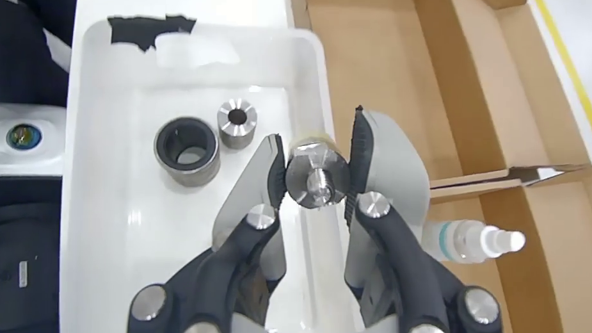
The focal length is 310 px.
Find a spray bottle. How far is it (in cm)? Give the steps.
Location: (473, 240)
Endpoints: (473, 220), (473, 264)
Apparent size = 264 - 220 = 44 px
True size ≈ 3.9 cm
Depth = focal length · true size / apparent size = 310 · 3.9 / 44 = 27.5 cm
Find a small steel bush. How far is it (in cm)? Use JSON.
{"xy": [236, 123], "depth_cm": 31.2}
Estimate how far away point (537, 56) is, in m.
0.53
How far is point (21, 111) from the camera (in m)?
0.48
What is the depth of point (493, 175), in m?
0.34
